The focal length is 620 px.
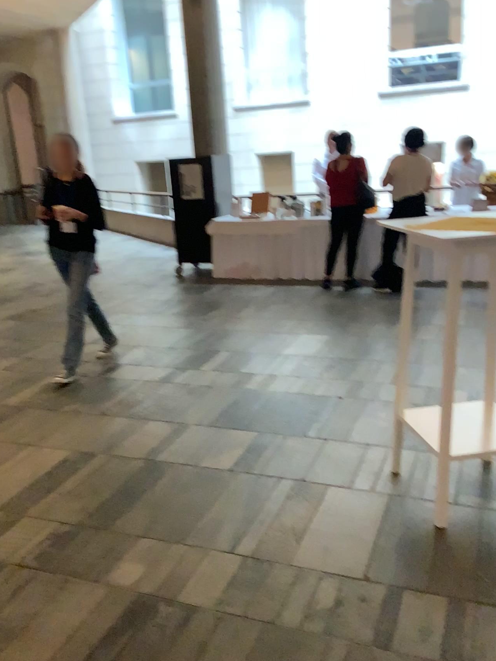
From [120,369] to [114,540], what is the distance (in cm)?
219

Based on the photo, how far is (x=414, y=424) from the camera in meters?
2.64

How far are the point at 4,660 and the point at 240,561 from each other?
34.1 inches

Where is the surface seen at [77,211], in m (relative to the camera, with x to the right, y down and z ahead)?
(-1.19, -0.83, 4.34)

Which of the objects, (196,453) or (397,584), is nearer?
(397,584)

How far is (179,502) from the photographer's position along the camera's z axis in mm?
2788

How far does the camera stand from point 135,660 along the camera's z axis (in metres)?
1.92

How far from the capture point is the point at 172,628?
80.3 inches

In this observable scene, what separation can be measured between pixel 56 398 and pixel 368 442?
6.93ft

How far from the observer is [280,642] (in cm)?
195

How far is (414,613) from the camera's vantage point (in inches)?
80.2

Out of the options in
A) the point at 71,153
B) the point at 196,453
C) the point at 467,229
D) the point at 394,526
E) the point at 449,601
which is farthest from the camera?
the point at 71,153

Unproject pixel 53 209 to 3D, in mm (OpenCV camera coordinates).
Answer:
(-1371, -856, 4388)

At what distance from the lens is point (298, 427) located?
11.4ft

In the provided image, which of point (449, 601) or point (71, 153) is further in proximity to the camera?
point (71, 153)

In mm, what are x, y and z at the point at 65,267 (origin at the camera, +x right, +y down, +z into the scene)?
(-1349, -466, 4587)

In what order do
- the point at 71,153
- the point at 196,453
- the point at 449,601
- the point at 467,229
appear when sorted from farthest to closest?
1. the point at 71,153
2. the point at 196,453
3. the point at 467,229
4. the point at 449,601

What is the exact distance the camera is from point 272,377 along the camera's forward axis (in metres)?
4.27

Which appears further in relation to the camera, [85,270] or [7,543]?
[85,270]

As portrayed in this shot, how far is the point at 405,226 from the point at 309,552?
4.44ft

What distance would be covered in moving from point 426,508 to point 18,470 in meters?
2.02

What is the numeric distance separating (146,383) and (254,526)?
1.93 meters

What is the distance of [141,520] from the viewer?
2.67 m
